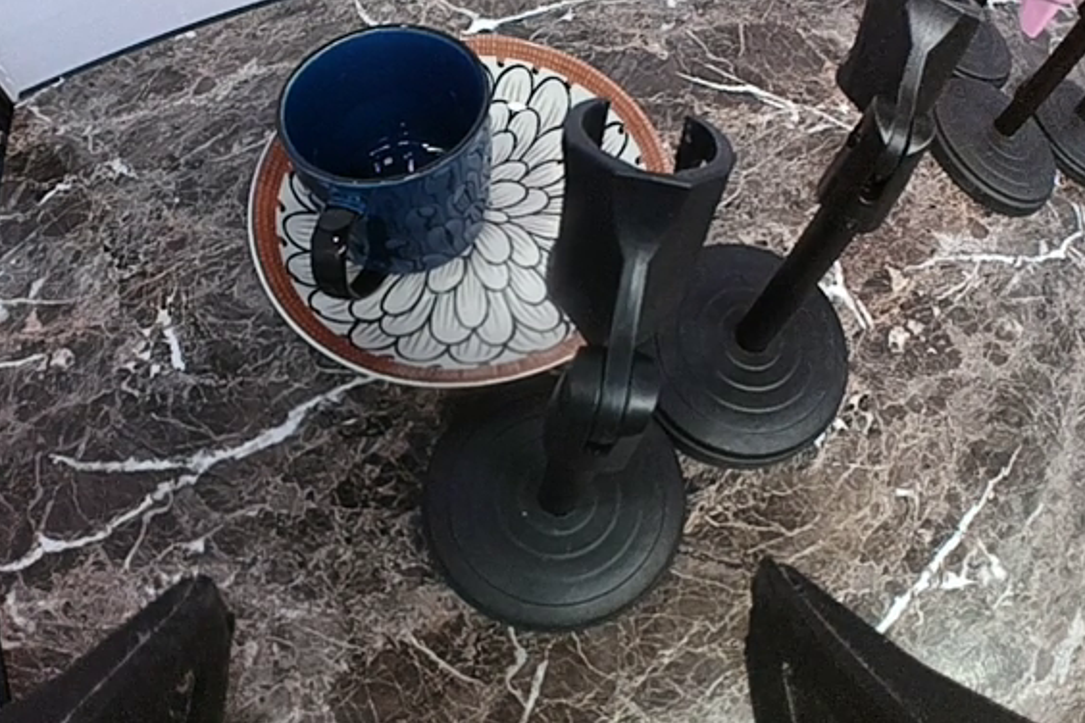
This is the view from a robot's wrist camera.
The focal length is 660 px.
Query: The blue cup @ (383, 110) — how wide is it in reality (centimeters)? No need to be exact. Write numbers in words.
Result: eight centimetres
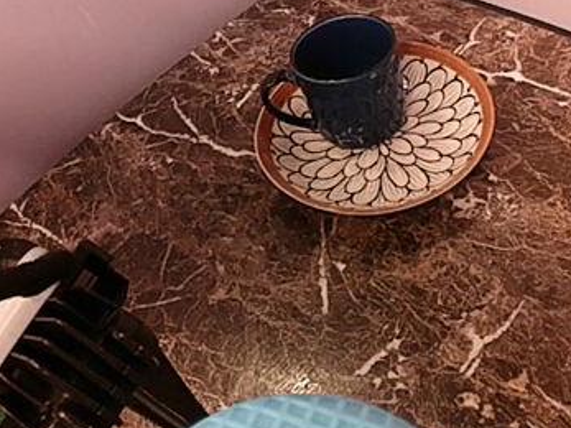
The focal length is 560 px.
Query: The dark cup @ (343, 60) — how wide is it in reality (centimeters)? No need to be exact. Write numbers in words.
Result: eleven centimetres
